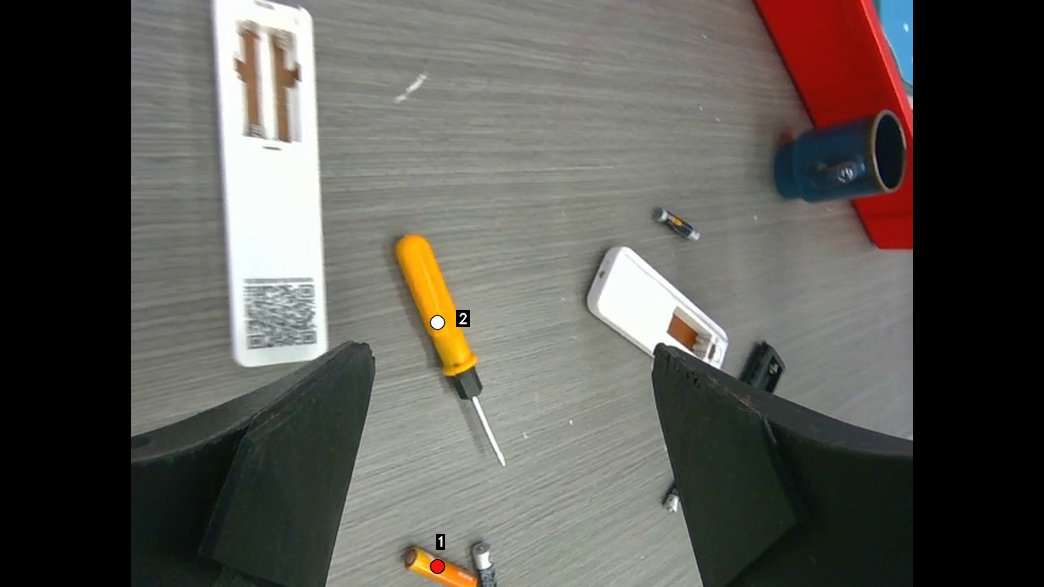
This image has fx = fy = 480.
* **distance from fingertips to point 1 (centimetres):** 16
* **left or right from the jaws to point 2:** left
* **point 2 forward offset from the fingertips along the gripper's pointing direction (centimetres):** 6
